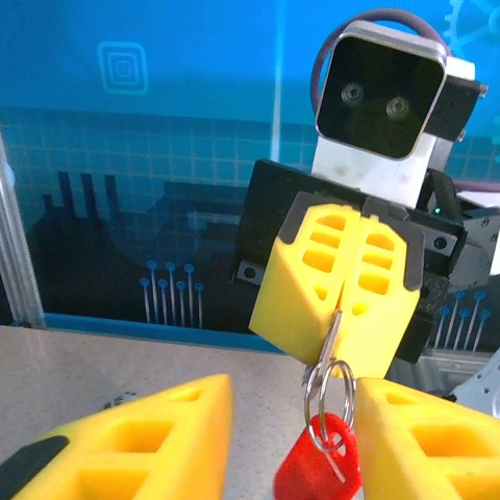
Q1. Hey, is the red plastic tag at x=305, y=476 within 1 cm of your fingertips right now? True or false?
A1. False

